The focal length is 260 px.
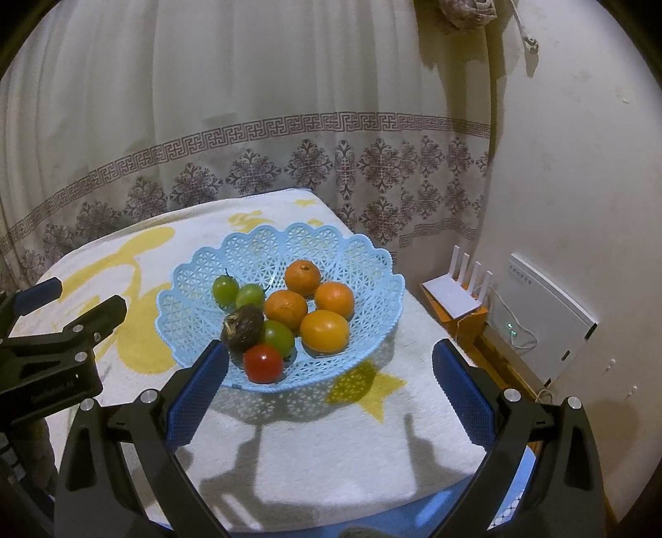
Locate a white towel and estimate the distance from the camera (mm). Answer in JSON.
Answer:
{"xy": [290, 435], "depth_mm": 151}

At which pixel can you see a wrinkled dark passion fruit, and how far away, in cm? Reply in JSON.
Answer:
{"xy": [242, 327], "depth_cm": 17.2}

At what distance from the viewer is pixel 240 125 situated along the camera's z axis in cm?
52.9

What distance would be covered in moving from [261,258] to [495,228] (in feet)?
2.875

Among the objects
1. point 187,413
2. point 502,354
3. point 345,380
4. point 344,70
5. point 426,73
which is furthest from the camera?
point 502,354

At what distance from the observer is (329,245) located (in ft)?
0.957

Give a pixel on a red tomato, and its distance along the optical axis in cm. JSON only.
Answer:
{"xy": [264, 363], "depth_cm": 16.0}

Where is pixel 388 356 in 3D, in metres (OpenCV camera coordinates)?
(0.051, 0.072, 0.205)

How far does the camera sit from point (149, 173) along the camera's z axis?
19.84 inches

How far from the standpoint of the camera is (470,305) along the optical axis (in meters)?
0.864

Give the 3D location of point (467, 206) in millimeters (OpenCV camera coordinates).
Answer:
(532, -250, 846)

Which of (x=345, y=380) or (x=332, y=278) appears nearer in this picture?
(x=345, y=380)

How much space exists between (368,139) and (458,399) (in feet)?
2.067

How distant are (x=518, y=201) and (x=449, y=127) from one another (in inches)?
13.73

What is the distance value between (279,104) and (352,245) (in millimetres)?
484

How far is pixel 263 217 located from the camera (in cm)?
43.9

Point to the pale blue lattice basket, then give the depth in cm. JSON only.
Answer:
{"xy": [372, 265], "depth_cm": 25.1}

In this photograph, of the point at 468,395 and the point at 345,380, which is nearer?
the point at 468,395

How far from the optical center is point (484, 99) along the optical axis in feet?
1.905

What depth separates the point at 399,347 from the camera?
211 millimetres

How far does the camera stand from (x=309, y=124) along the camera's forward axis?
1.911 feet
